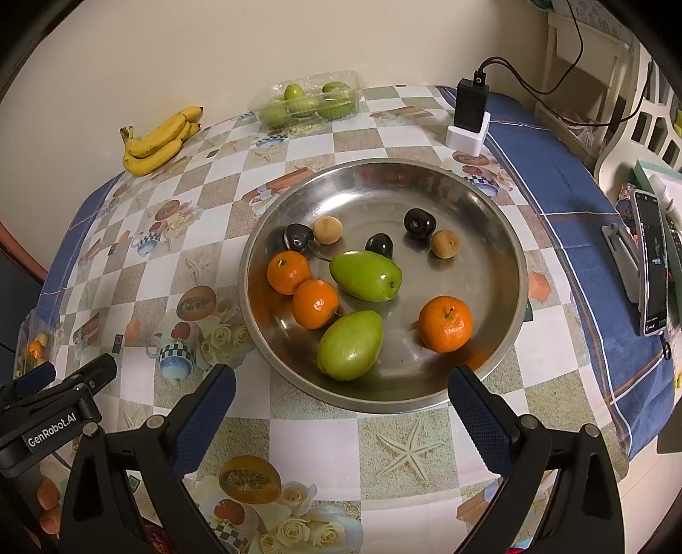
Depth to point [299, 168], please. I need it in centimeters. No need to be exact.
31cm, roughly.
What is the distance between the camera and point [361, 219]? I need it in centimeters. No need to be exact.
I'd say 25cm.
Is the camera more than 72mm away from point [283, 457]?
Yes.
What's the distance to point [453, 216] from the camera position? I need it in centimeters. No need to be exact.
Depth: 23cm.
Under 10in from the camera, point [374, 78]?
No.
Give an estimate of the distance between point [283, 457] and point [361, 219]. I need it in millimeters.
My estimate is 221mm.
